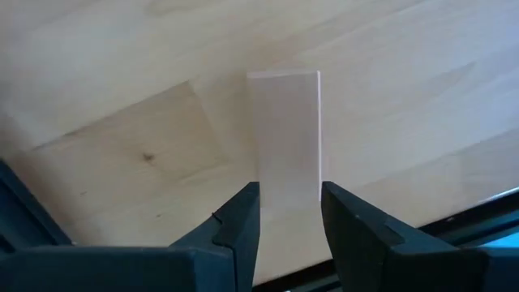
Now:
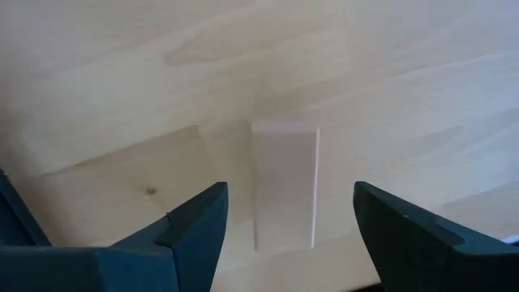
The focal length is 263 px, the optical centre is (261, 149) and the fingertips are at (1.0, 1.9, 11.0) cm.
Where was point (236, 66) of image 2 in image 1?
[225, 12]
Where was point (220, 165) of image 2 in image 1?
[218, 123]
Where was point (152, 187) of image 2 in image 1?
[148, 153]
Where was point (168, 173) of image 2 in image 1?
[164, 137]
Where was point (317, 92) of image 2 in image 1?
[314, 35]
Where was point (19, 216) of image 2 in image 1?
[15, 191]
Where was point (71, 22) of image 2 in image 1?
out of view
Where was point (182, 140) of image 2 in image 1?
[176, 99]
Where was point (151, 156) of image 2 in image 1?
[144, 119]
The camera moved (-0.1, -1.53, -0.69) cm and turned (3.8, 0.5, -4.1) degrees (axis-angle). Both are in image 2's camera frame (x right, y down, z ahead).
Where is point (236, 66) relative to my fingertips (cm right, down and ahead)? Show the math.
Match in image 1: (225, 12)
Lens distortion: small
Without the rotation = (225, 12) rotated by (-3.8, -0.5, 4.1) degrees = (233, 31)
Shift in y = 31 - 66 = -35 px
Pixels from centre = 31 - 149 = -118 px
Depth = (focal length × move down - pixels from centre × move ahead) / shift = (263 × (-1.53) - (-118) × (-0.69)) / (-35) = (-402.39 - 81.42) / (-35) = -483.81 / (-35) = 13.8 cm
Right of the camera = (x - centre x) × depth / focal length = (236 - 261) × 13.8 / 263 = -1.3 cm
Down from the camera = (y - centre y) × depth / focal length = (66 - 149) × 13.8 / 263 = -4.4 cm
Offset = (right, down, depth) - fingertips = (-1.3, -4.4, 13.8) - (1.0, 1.9, 11.0) = (-2.3, -6.3, 2.8) cm
Would the fingertips close on that exact spot? no
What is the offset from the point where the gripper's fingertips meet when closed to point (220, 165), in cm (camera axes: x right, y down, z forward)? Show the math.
Match in image 1: (218, 123)
Lens distortion: small
Without the rotation = (218, 123) rotated by (-3.8, -0.5, 4.1) degrees = (217, 137)
Shift in y = 137 - 165 = -28 px
Pixels from centre = 137 - 149 = -12 px
Depth = (focal length × move down - pixels from centre × move ahead) / shift = (263 × (-1.53) - (-12) × (-0.69)) / (-28) = (-402.39 - 8.28) / (-28) = -410.67 / (-28) = 14.7 cm
Right of the camera = (x - centre x) × depth / focal length = (220 - 261) × 14.7 / 263 = -2.3 cm
Down from the camera = (y - centre y) × depth / focal length = (165 - 149) × 14.7 / 263 = 0.9 cm
Offset = (right, down, depth) - fingertips = (-2.3, 0.9, 14.7) - (1.0, 1.9, 11.0) = (-3.3, -1.0, 3.7) cm
Would the fingertips close on that exact spot? no
